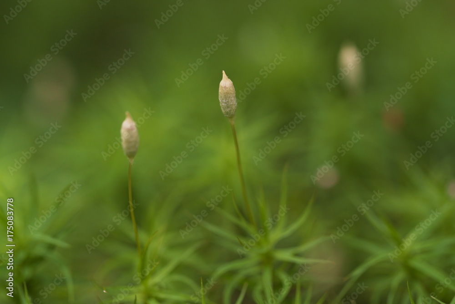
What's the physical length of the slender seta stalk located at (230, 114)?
It's about 0.020 meters long.
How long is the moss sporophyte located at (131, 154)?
My estimate is 0.018 meters.
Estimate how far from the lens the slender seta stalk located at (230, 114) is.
Around 0.081 meters.
